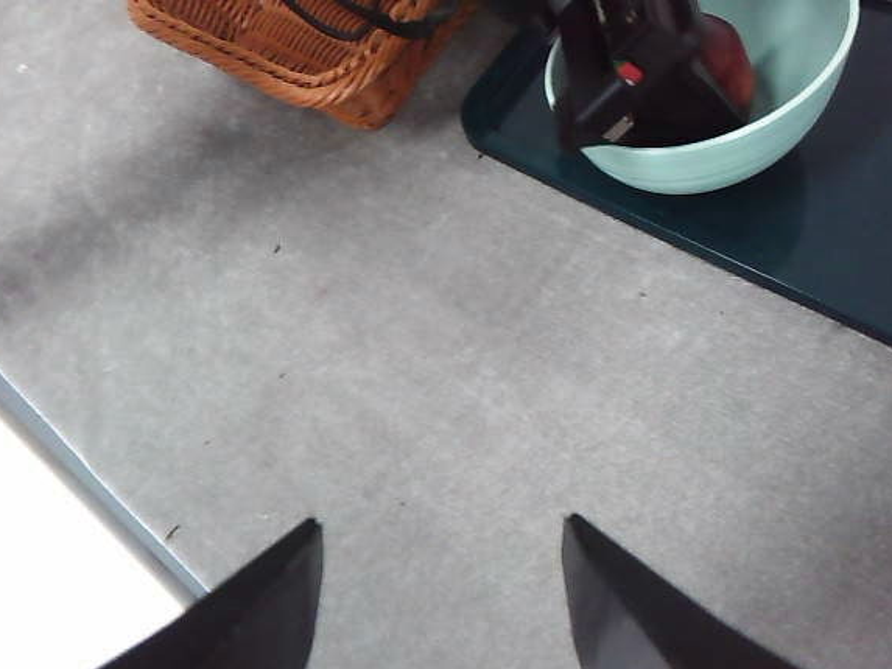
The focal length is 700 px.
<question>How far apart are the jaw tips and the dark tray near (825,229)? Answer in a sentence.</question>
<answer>The Euclidean distance from the gripper fingertips to the dark tray near (825,229) is 26 cm.</answer>
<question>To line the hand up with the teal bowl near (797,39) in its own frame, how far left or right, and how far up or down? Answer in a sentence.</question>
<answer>Aligning the claw with the teal bowl near (797,39) in the tool frame takes 15 cm right and 10 cm up.</answer>
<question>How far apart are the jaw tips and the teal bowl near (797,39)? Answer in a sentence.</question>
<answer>The Euclidean distance from the gripper fingertips to the teal bowl near (797,39) is 29 cm.</answer>
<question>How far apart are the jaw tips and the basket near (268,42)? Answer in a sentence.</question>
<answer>The Euclidean distance from the gripper fingertips to the basket near (268,42) is 42 cm.</answer>
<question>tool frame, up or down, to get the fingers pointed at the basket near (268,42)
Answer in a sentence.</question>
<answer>In the tool frame, the vertical direction toward the basket near (268,42) is up.</answer>
